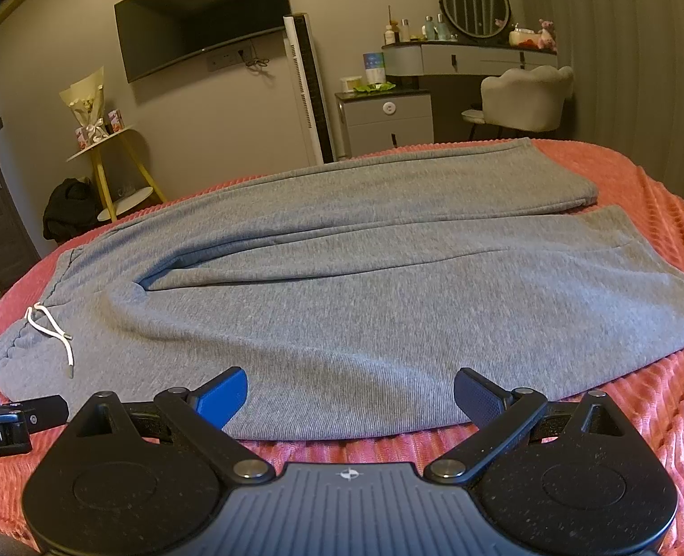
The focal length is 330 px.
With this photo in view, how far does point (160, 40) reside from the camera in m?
1.380

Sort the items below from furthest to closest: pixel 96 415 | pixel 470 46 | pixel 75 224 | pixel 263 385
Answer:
1. pixel 75 224
2. pixel 470 46
3. pixel 263 385
4. pixel 96 415

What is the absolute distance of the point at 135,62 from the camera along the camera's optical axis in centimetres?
142.3

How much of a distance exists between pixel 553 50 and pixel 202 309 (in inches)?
78.67

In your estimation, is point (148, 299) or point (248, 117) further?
point (248, 117)

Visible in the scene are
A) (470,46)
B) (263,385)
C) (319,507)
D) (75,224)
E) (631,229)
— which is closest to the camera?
(319,507)

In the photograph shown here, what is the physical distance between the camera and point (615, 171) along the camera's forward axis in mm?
481

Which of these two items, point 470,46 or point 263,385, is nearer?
point 263,385

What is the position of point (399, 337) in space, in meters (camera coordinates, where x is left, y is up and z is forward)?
(-0.053, -0.055, 0.300)

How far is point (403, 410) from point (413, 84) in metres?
1.596

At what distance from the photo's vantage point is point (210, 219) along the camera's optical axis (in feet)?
1.737

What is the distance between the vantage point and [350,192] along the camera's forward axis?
509mm

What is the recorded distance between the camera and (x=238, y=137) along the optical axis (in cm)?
191.0

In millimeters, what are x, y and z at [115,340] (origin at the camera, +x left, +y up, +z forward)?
(292, -75, 351)

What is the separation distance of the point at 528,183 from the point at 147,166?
228.7 cm

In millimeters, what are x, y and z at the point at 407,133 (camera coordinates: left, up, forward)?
(-308, 693, 1464)

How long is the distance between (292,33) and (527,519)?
5.918 ft

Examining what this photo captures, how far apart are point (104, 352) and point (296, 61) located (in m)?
1.592

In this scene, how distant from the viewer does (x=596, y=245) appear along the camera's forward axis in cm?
34.5

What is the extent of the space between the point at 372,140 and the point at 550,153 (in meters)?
1.047

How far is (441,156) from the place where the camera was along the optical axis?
589 mm

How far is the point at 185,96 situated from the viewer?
1708mm

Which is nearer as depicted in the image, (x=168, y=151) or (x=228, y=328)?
(x=228, y=328)
